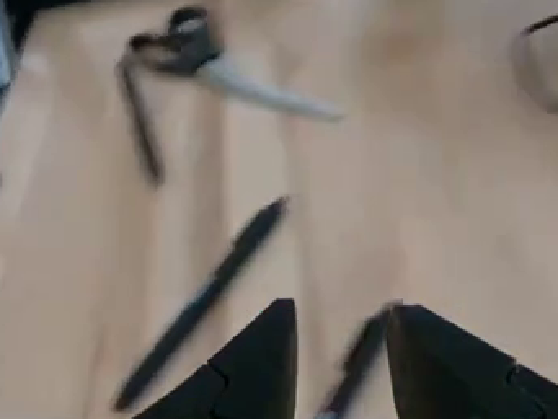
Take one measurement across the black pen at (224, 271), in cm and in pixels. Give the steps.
Physical size ≈ 14.4 cm
Endpoints: (116, 408), (283, 197)
Size in the image = √((283 - 116)² + (408 - 197)²) = 269 px
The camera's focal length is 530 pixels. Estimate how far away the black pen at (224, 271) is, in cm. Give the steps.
Depth = focal length · physical size / size in the image = 530 · 14.4 / 269 = 28.4 cm
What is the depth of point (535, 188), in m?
0.292
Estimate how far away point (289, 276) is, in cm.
28.4
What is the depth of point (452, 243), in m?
0.280
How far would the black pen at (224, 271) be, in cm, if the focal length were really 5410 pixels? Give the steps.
Depth = focal length · physical size / size in the image = 5410 · 14.4 / 269 = 289.6 cm
